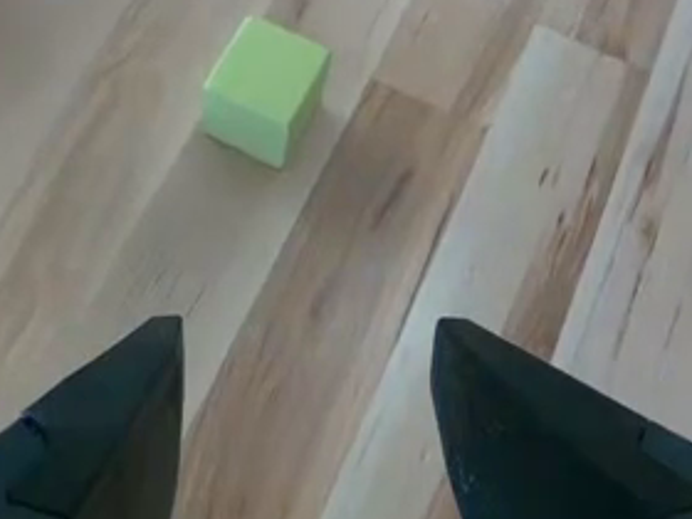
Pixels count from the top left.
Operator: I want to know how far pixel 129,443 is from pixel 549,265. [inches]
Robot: 8.1 in
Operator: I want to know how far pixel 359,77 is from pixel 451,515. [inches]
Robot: 5.6 in
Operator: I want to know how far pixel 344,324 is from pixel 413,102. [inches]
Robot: 3.2 in
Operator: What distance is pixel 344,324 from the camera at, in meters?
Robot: 0.243 m
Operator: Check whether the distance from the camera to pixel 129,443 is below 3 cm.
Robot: no
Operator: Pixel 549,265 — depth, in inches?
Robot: 10.2 in
